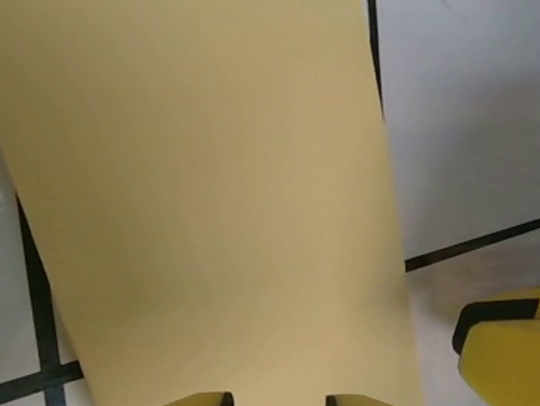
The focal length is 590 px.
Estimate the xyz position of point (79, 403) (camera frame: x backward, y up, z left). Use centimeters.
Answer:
(-11.7, -4.0, 3.8)

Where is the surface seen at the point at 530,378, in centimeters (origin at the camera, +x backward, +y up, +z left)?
(-13.2, -4.0, -5.9)

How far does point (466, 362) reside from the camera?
5.83 inches

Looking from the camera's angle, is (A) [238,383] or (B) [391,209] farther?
(B) [391,209]

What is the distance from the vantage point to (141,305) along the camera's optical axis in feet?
0.409

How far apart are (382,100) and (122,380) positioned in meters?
0.104

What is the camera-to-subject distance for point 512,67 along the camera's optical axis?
213 mm

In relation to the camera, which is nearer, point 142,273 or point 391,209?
point 142,273

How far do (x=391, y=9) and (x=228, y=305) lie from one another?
3.85 inches

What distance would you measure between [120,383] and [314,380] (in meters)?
0.056

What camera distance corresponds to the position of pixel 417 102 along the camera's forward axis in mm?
179

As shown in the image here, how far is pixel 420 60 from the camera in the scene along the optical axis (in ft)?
0.590

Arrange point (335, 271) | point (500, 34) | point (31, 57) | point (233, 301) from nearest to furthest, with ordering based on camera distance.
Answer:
point (31, 57) → point (233, 301) → point (335, 271) → point (500, 34)

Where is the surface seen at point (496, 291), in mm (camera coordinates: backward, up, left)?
(-212, -32, -82)

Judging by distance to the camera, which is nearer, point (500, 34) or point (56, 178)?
point (56, 178)

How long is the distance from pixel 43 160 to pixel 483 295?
0.518 feet

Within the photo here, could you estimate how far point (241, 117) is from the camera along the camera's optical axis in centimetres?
13.9

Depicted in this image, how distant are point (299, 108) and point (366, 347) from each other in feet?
0.234

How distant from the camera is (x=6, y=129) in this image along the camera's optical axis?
107 millimetres

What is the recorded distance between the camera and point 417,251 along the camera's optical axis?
0.598 feet

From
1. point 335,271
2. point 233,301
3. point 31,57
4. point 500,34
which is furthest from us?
point 500,34

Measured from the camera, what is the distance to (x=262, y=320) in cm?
14.5

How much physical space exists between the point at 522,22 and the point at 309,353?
0.148 m
